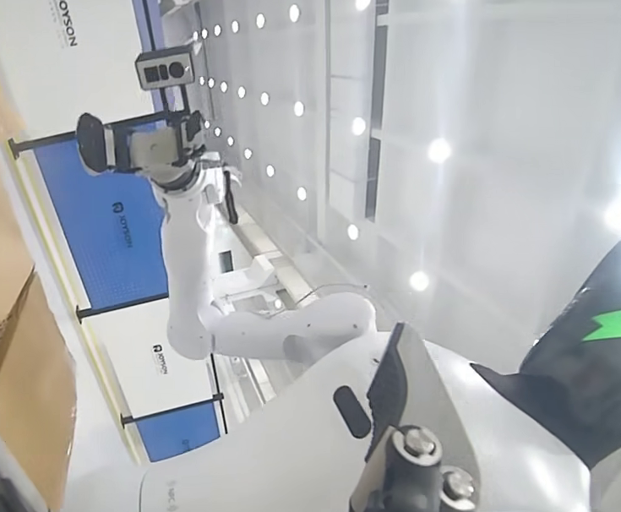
[request] In the actual world, the spot at (x=619, y=48) is how far from the spot at (x=107, y=403) in m? No need to be exact. Answer in JSON.
[reply] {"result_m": 5.4}
[request] In the actual world, the spot at (x=345, y=209) is how far from the spot at (x=618, y=212) in m? No need to be exact. Answer in JSON.
[reply] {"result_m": 3.3}
[request] In the actual world, the spot at (x=415, y=89) is how far from the spot at (x=56, y=102) in m? No need to be exact. Answer in JSON.
[reply] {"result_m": 4.2}
[request] closer one? the spot at (x=415, y=89) / the spot at (x=593, y=84)
Answer in JSON.
[reply] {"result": "spot at (x=593, y=84)"}
